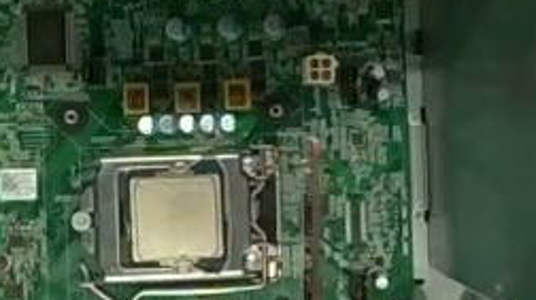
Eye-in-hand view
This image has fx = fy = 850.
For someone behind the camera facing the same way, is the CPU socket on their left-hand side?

yes

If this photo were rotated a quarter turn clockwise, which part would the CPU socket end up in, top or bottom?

top

